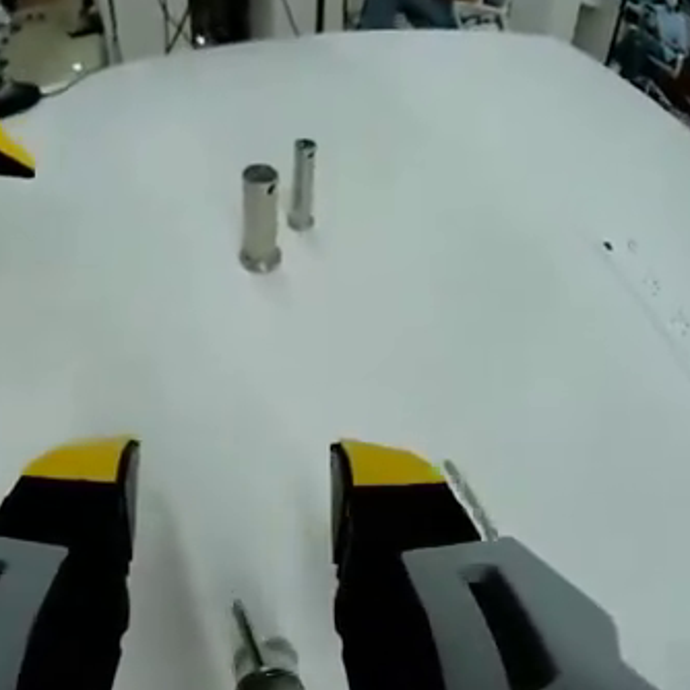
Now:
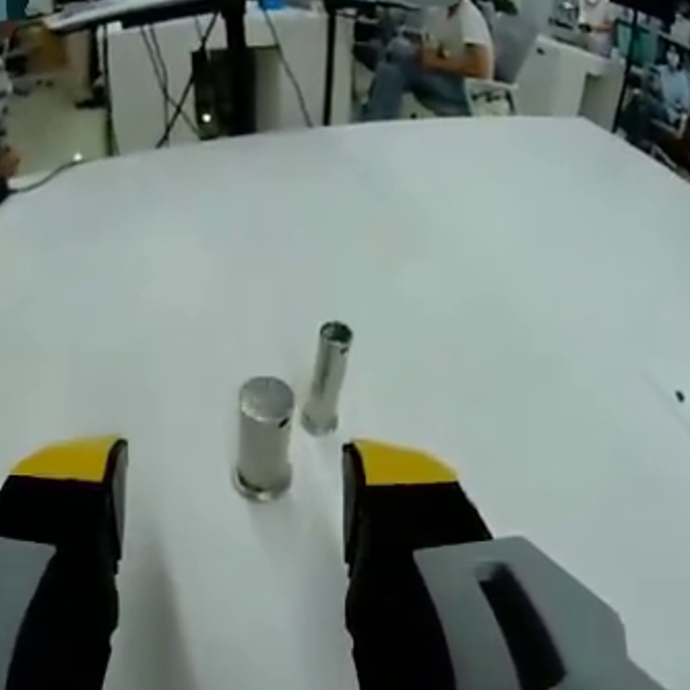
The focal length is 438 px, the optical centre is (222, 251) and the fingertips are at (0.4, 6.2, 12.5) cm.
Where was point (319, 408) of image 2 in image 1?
[299, 213]
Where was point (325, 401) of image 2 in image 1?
[303, 207]
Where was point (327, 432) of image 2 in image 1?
[309, 227]
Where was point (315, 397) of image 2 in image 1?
[295, 205]
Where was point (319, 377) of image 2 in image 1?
[296, 188]
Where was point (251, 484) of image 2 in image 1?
[251, 258]
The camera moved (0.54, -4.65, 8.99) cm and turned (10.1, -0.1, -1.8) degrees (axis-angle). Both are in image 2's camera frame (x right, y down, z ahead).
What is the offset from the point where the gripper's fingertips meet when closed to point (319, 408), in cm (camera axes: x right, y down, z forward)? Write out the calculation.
Same point in image 1: (299, 213)
Lens distortion: too large to triangulate
Depth by eye ≈ 18.7 cm
Right of the camera ≈ 4.4 cm
Down from the camera ≈ 7.1 cm
From the fingertips = (right, down, depth) - fingertips = (4.4, 7.1, 18.7) - (0.4, 6.2, 12.5) = (4.0, 0.9, 6.2) cm
Between the fingers? no
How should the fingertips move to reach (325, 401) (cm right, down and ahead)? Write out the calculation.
Same point in image 1: (303, 207)
Lens distortion: too large to triangulate
Depth by eye ≈ 18.3 cm
Right of the camera ≈ 4.6 cm
Down from the camera ≈ 6.7 cm
From the fingertips = (right, down, depth) - fingertips = (4.6, 6.7, 18.3) - (0.4, 6.2, 12.5) = (4.2, 0.5, 5.8) cm
Between the fingers? no
